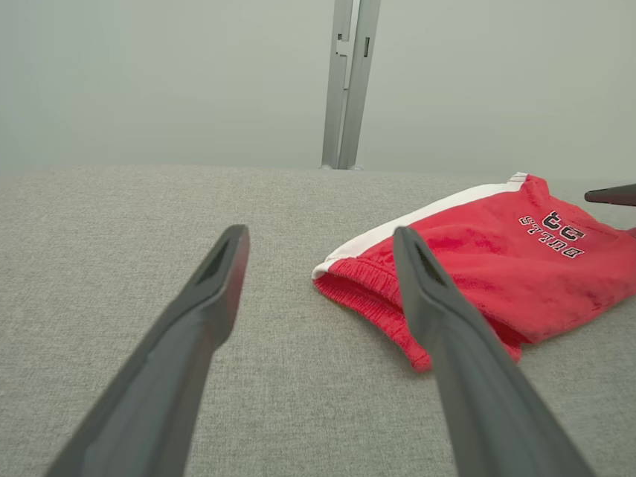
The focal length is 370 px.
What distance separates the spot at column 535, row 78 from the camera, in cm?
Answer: About 73.6 centimeters from the camera.
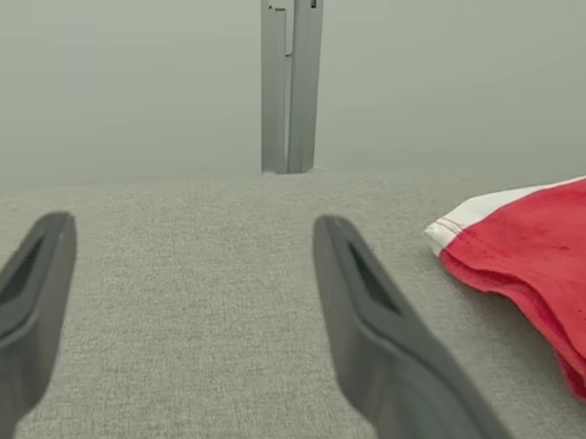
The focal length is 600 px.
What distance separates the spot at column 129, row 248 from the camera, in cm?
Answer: About 40.8 centimeters from the camera.
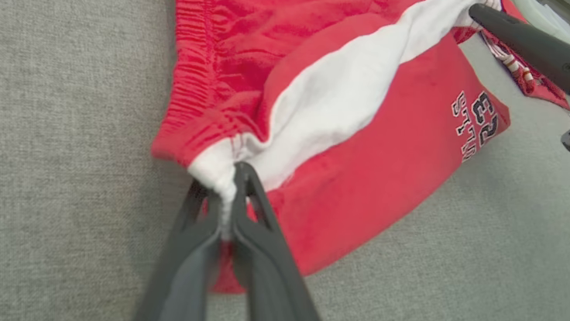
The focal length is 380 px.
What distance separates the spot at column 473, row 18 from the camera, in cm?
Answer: About 29.5 centimeters from the camera.
